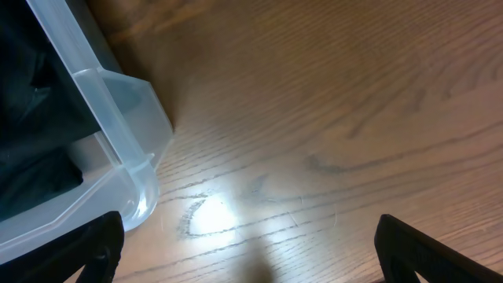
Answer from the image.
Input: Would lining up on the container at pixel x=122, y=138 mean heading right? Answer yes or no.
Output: No.
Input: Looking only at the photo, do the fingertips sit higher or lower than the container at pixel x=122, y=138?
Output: Lower.
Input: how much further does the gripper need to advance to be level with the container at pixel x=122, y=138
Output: 5.5 centimeters.
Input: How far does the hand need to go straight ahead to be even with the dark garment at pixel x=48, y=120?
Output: 11.3 centimeters.
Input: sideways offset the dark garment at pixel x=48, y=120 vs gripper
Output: Left: 15.8 centimeters.
